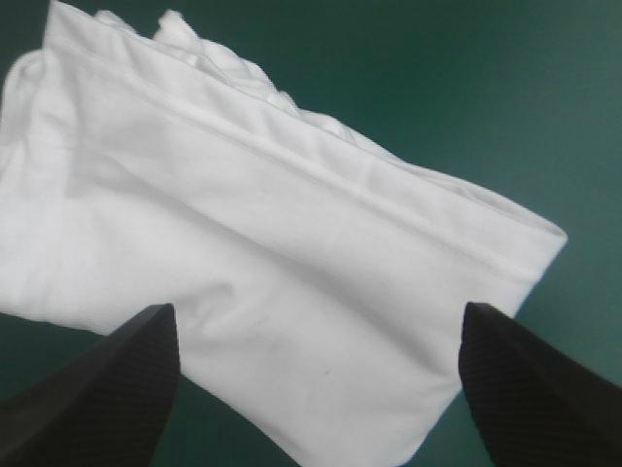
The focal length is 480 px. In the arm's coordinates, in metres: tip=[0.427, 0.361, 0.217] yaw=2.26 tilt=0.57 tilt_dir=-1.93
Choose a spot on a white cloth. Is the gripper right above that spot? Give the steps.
White cloth: at (318, 262)
Where the gripper would land: (384, 306)
Offset right in the image ≈ -0.033 m
Offset up in the image ≈ 0.022 m
Image right, in the arm's axes = (cos(yaw), sin(yaw)) = (cos(2.26), sin(2.26)) = (-0.636, 0.772)
Image up, in the arm's axes = (-sin(yaw), cos(yaw)) = (-0.772, -0.636)
Move = offset right * image right + offset up * image up = -0.033 * (-0.636, 0.772) + 0.022 * (-0.772, -0.636) = (0.004, -0.039) m
Goal = tip + move = (0.427, 0.361) + (0.004, -0.039) = (0.431, 0.322) m
Length of the move = sqrt(0.004^2 + (-0.039)^2) = 0.039 m
Lined up (within 0.02 m)? 0.039 >= 0.02, so no
